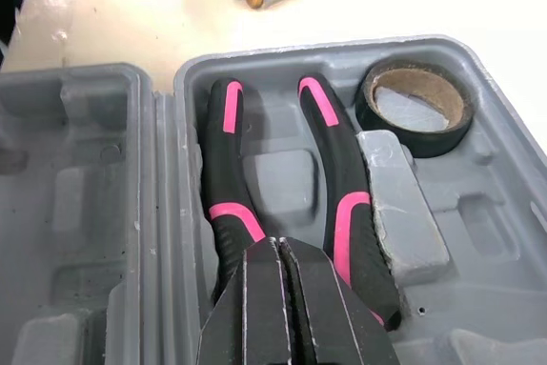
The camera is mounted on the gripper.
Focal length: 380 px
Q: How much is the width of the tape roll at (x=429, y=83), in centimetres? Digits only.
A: 4.0
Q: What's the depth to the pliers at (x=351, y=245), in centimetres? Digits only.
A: 10.4
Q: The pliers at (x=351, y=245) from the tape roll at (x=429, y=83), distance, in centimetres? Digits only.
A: 8.1
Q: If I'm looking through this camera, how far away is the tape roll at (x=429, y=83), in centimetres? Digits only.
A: 14.0
